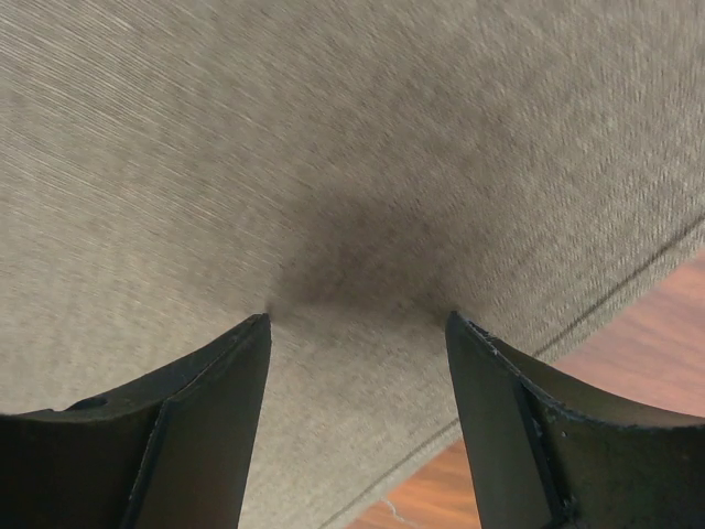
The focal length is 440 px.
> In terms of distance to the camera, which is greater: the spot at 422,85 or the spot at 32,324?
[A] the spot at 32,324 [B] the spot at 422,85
[A] the spot at 32,324
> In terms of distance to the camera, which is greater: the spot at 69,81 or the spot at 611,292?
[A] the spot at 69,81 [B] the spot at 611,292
[B] the spot at 611,292
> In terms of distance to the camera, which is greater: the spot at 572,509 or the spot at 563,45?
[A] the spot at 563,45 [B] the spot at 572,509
[A] the spot at 563,45
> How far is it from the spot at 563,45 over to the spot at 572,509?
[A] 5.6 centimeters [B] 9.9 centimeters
[B] 9.9 centimeters
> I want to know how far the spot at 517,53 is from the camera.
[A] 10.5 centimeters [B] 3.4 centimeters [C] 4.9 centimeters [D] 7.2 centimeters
[A] 10.5 centimeters
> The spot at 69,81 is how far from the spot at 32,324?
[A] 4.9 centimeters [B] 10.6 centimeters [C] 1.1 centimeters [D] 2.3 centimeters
[B] 10.6 centimeters
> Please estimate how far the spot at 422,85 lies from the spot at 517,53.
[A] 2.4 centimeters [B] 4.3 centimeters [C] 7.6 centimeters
[A] 2.4 centimeters
